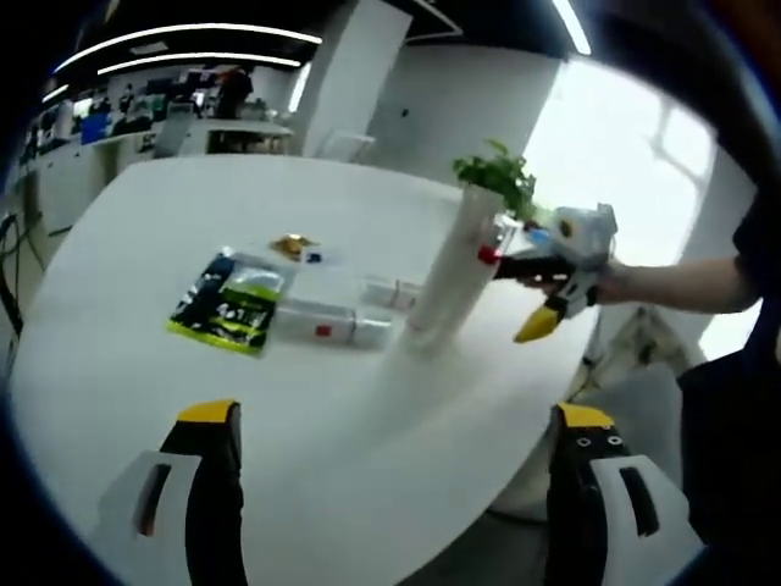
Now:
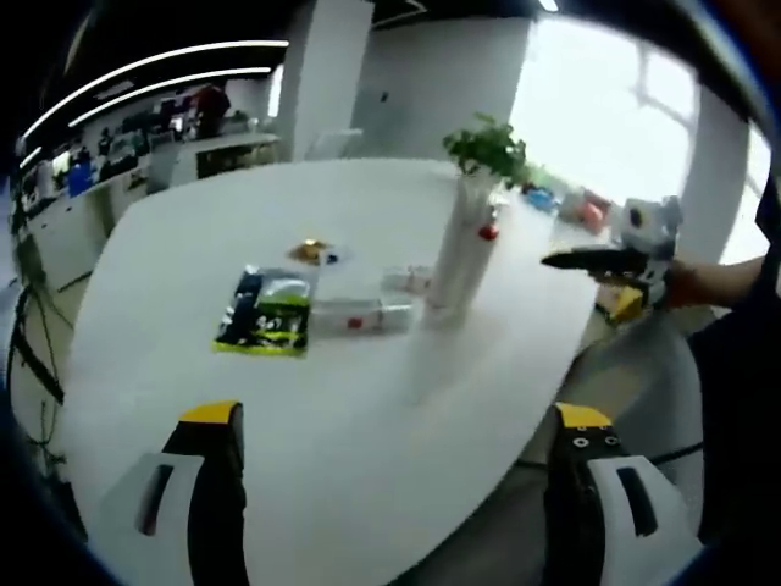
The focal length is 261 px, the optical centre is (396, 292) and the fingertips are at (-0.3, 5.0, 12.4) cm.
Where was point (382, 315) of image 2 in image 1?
[355, 328]
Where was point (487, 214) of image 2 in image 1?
[491, 234]
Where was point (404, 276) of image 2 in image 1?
[389, 289]
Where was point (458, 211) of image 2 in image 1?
[459, 222]
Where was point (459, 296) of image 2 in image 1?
[445, 320]
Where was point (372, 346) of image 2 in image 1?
[339, 359]
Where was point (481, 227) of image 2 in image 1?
[482, 248]
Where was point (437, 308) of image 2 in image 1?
[418, 330]
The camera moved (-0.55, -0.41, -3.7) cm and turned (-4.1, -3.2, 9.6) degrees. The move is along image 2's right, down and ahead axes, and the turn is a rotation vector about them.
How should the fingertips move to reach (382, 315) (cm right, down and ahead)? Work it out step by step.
Match in image 1: (355, 328)
Lens distortion: small
Corrected for the turn = (355, 328) rotated by (4.1, 3.2, -9.6) degrees = (375, 314)
Parallax in x = 375 - 382 = -7 px, too small to triangulate
Depth: about 30.4 cm
Right of the camera = (x - centre x) * depth / focal length = (382 - 396) * 30.4 / 261 = -1.6 cm
Down from the camera = (y - centre y) * depth / focal length = (315 - 292) * 30.4 / 261 = 2.7 cm
Offset = (right, down, depth) - fingertips = (-1.6, 2.7, 30.4) - (-0.3, 5.0, 12.4) = (-1.3, -2.3, 18.0) cm
Between the fingers? no
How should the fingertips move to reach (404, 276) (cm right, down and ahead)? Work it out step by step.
Match in image 1: (389, 289)
Lens distortion: small
Corrected for the turn = (389, 289) rotated by (4.1, 3.2, -9.6) degrees = (402, 270)
Parallax in y = 270 - 276 = -6 px, too small to triangulate
Depth: about 37.4 cm
Right of the camera = (x - centre x) * depth / focal length = (404 - 396) * 37.4 / 261 = 1.1 cm
Down from the camera = (y - centre y) * depth / focal length = (276 - 292) * 37.4 / 261 = -2.3 cm
Offset = (right, down, depth) - fingertips = (1.1, -2.3, 37.4) - (-0.3, 5.0, 12.4) = (1.4, -7.3, 25.0) cm
Between the fingers? no
